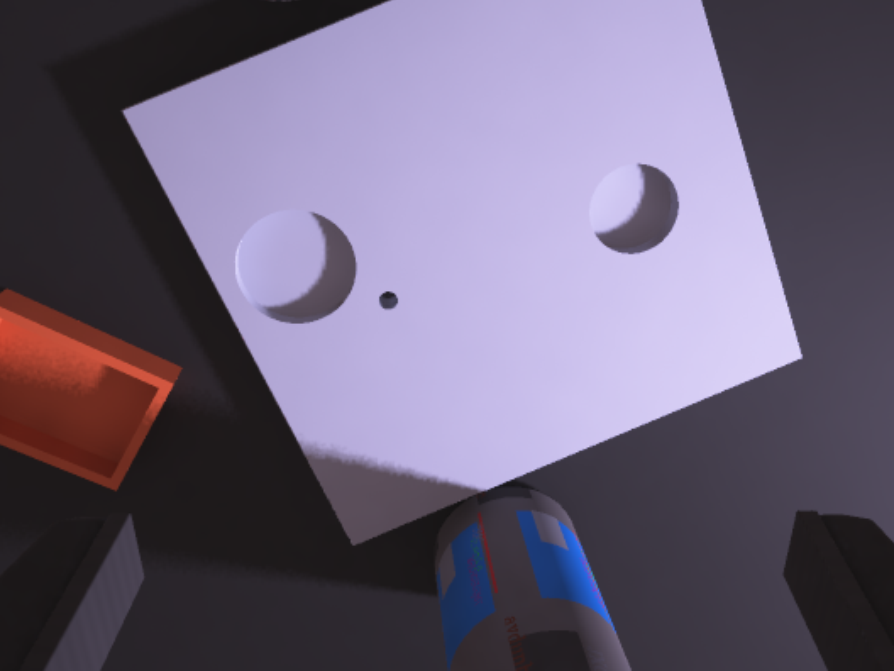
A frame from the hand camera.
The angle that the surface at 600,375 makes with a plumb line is 90°.
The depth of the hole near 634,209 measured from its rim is 9 mm.
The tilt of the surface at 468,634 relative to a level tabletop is 90°.
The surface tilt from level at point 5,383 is 0°.
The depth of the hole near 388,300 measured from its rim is 14 mm.
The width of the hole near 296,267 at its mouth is 46 mm.
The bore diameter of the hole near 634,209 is 37 mm.
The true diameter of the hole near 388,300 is 8 mm.
